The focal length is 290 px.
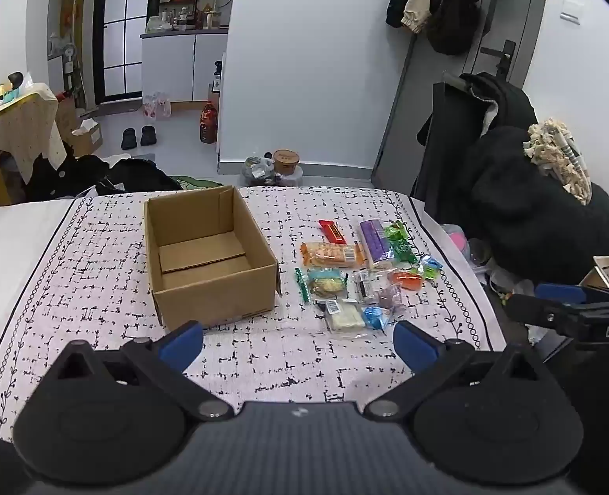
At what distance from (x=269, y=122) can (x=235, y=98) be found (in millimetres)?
222

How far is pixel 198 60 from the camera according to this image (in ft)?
6.51

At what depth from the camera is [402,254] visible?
503 millimetres

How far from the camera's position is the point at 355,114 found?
4.775ft

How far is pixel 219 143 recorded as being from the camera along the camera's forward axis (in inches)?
57.19

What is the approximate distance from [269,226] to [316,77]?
3.605 feet

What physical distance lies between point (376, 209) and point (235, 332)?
0.41m

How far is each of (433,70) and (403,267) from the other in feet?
3.67

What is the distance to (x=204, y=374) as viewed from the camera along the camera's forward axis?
30.5 cm

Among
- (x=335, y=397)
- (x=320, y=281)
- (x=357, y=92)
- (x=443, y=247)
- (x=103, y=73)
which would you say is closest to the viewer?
(x=335, y=397)

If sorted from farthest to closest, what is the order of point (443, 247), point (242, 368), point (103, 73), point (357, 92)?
1. point (103, 73)
2. point (357, 92)
3. point (443, 247)
4. point (242, 368)

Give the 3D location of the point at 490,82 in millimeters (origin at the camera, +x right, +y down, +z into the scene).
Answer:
(467, -415, 532)

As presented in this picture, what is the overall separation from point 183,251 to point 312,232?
0.23m

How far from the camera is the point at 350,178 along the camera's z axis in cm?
172.5

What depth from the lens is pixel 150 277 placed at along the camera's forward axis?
29.6 cm

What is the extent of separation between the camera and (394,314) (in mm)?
420

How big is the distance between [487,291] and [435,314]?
0.20 metres

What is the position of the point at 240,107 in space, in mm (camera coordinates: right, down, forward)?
(-317, -702, 1320)

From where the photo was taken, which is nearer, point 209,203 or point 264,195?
point 209,203

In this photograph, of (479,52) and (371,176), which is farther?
(371,176)

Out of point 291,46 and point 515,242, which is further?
point 291,46

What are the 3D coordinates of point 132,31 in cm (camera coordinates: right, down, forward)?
(-168.7, -216.5, 191.0)

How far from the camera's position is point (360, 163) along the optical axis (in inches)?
66.19
